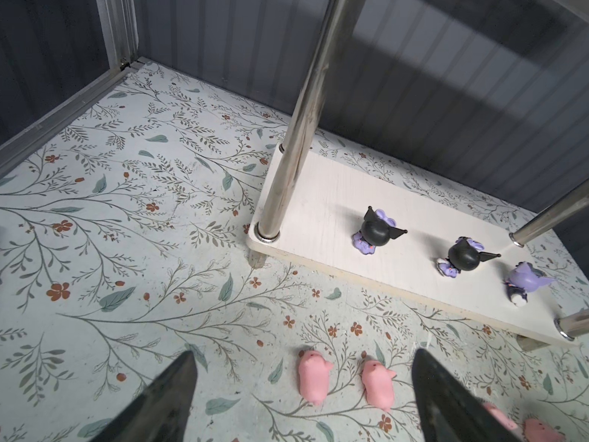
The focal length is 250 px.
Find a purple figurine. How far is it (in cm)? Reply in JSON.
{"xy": [526, 279], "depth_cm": 36.6}
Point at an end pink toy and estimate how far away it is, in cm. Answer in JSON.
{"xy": [377, 375], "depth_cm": 28.4}
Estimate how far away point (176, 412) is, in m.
0.081
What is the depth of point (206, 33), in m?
0.528
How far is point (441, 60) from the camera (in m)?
0.526
